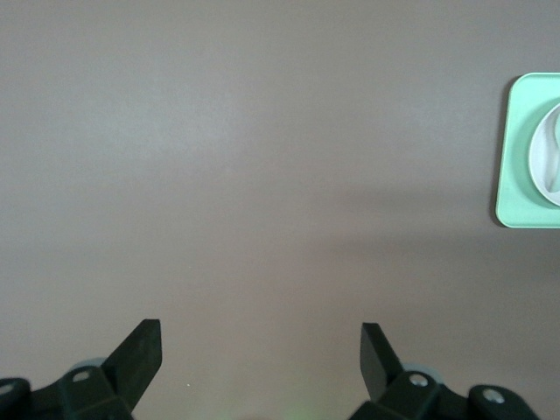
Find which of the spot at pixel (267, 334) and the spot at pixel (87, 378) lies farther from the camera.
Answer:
The spot at pixel (267, 334)
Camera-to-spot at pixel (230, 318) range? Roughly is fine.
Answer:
25 in
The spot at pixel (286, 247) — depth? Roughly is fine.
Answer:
25 in
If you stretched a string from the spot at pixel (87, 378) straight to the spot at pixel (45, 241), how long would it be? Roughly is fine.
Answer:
25 in
